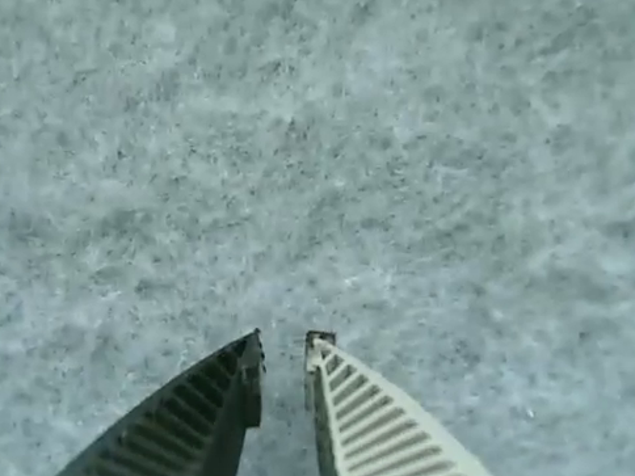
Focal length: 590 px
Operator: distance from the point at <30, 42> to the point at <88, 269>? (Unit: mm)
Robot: About 61 mm
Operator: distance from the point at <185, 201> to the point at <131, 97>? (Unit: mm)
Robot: About 30 mm
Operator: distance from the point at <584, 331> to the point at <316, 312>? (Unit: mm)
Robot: About 56 mm
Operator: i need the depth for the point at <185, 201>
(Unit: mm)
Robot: About 141 mm
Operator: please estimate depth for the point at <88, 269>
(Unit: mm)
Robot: About 142 mm
